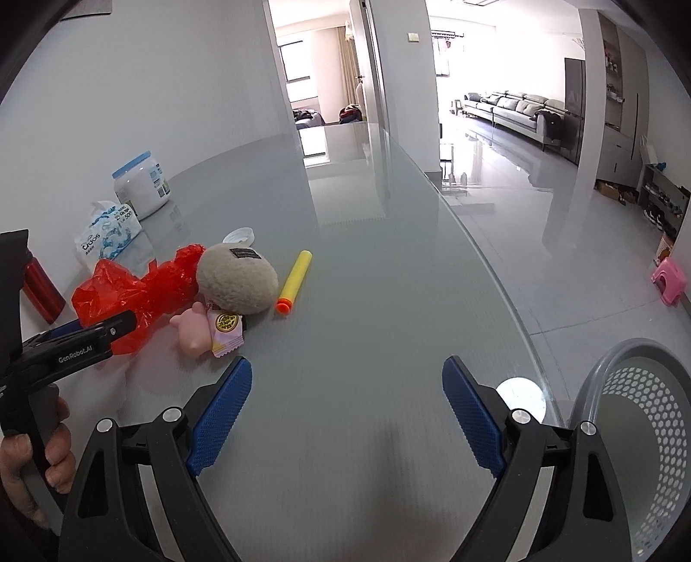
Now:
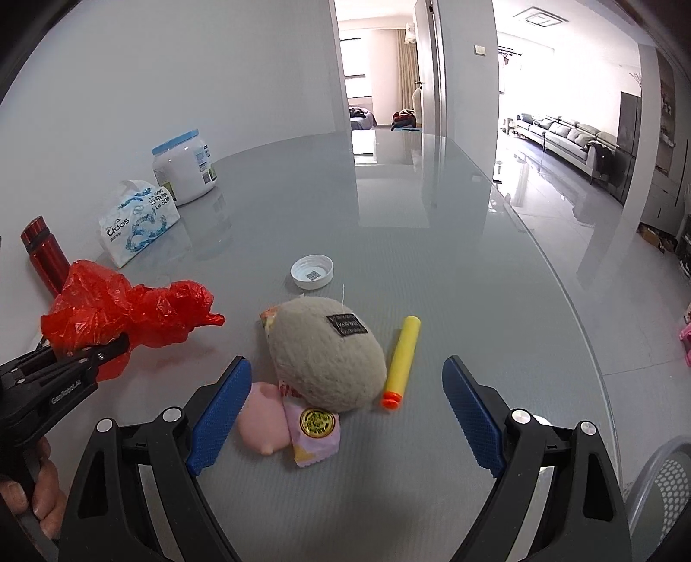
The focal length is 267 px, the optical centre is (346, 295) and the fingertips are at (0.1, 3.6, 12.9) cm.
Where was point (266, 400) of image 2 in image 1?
[195, 314]
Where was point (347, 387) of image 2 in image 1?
[240, 287]
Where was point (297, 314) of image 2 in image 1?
[211, 251]
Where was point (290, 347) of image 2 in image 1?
[205, 269]
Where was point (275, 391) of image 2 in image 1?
[202, 308]
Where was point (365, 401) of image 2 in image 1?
[258, 302]
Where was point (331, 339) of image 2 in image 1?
[230, 259]
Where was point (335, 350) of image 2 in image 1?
[232, 265]
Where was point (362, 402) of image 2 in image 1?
[255, 302]
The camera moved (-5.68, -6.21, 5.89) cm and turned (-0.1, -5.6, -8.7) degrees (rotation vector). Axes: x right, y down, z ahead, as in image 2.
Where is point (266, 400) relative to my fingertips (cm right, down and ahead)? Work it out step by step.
Match in image 1: (195, 314)
Lens distortion: too large to triangulate
Depth ≈ 13.9 cm
Right of the camera ≈ -4.6 cm
Down from the camera ≈ 6.0 cm
From the fingertips = (right, down, depth) - fingertips = (-4.6, 6.0, 13.9) - (0.1, 3.6, 12.9) = (-4.7, 2.4, 1.0) cm
Between the fingers? no
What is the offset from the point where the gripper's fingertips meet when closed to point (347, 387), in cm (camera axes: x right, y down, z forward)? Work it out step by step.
Match in image 1: (240, 287)
Lens distortion: small
Without the rotation = (240, 287) rotated by (0.1, 5.6, 8.7) degrees = (271, 273)
Disparity in y = 273 - 387 = -114 px
Pixels from centre = 273 - 295 = -22 px
Depth = (focal length × move down - pixels from centre × move ahead) / disparity = (267 × (-6.21) - (-22) × 5.89) / (-114) = (-1658.07 - (-129.58)) / (-114) = -1528.49 / (-114) = 13.4 cm
Right of the camera ≈ 0.1 cm
Down from the camera ≈ 4.8 cm
From the fingertips = (right, down, depth) - fingertips = (0.1, 4.8, 13.4) - (0.1, 3.6, 12.9) = (0.0, 1.2, 0.5) cm
Between the fingers? maybe
